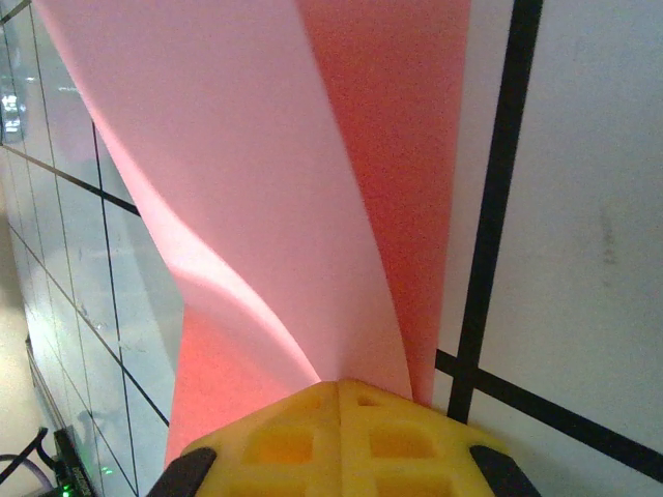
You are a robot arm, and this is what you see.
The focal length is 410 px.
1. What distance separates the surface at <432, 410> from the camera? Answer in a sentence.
The surface at <432, 410> lies at roughly 7.3 cm from the camera.
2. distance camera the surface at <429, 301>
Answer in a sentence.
From the viewpoint of this photo, the surface at <429, 301> is 6.5 cm away.
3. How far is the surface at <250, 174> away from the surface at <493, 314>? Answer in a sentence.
Going straight from the surface at <250, 174> to the surface at <493, 314> covers 5.5 cm.
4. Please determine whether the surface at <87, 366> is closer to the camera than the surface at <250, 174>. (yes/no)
no
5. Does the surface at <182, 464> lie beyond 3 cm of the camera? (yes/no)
yes
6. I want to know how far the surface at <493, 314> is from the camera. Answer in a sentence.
The picture puts the surface at <493, 314> at a depth of 5.8 cm.
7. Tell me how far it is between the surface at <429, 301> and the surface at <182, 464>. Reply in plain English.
Straight-line distance, the surface at <429, 301> to the surface at <182, 464>: 4.4 cm.
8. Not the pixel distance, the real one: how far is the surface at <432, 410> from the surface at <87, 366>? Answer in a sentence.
The 3D distance between the surface at <432, 410> and the surface at <87, 366> comes to 29.4 cm.
